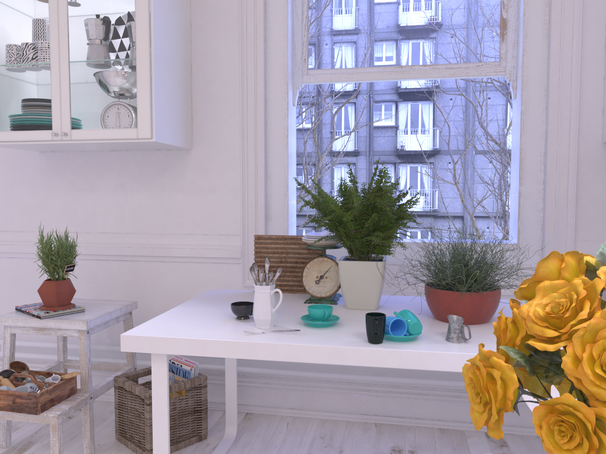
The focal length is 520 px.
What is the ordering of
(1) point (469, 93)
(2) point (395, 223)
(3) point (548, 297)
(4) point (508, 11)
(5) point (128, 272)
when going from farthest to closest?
(1) point (469, 93) → (5) point (128, 272) → (4) point (508, 11) → (2) point (395, 223) → (3) point (548, 297)

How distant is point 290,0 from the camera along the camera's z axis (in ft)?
8.07

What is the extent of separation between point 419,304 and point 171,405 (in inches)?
41.2

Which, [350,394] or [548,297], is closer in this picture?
[548,297]

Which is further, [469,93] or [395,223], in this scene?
[469,93]

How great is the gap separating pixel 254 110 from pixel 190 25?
20.0 inches

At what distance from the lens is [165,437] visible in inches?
60.8

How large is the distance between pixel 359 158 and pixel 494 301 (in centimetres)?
418

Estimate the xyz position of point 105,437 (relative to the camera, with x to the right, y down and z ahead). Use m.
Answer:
(-0.83, 0.89, 2.20)

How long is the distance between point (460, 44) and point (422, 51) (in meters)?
0.17

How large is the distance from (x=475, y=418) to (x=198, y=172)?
2177 millimetres

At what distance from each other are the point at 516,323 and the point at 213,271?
2.13m

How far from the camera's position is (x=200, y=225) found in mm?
2517

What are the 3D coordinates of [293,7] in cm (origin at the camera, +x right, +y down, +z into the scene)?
(-4, -104, 250)

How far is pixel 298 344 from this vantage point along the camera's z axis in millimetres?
1413

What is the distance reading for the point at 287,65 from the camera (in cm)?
243

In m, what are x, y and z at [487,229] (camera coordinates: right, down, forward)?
(1.93, 0.02, 5.47)

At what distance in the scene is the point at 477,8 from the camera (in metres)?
2.37

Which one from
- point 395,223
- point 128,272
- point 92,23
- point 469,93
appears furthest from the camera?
point 469,93

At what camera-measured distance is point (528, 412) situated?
2.28 metres

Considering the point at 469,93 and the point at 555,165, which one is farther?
the point at 469,93

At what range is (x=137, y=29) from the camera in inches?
82.5

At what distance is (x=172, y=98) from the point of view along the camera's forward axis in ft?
7.48
